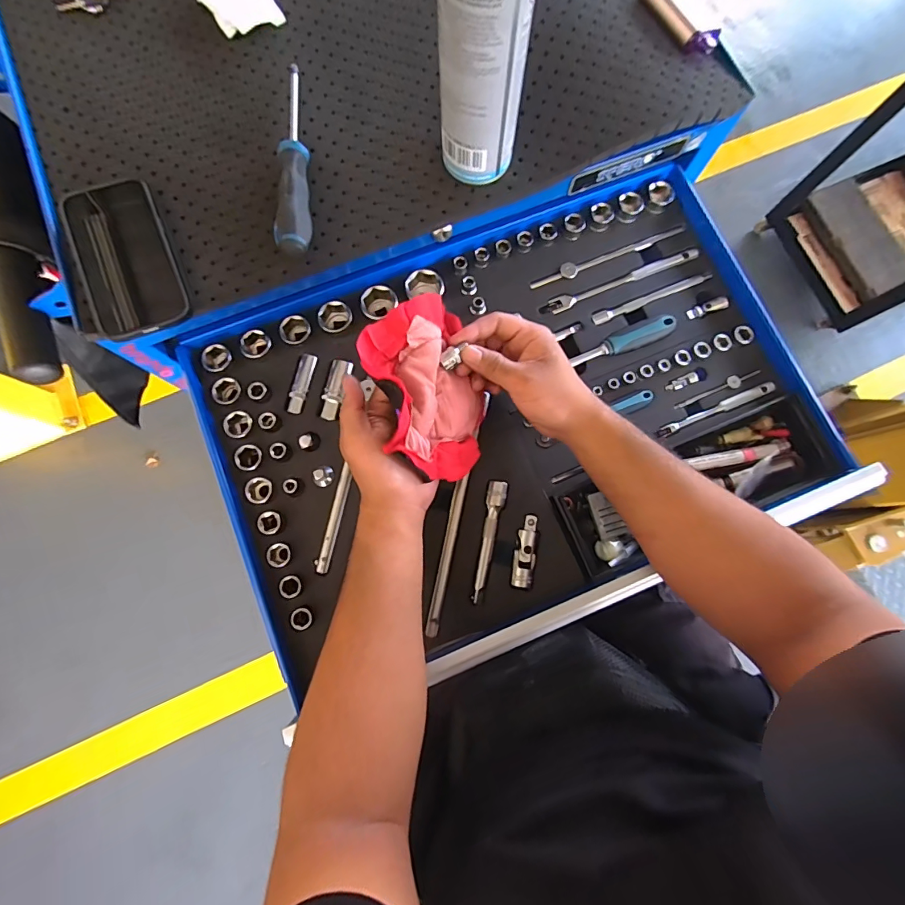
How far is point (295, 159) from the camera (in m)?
0.393
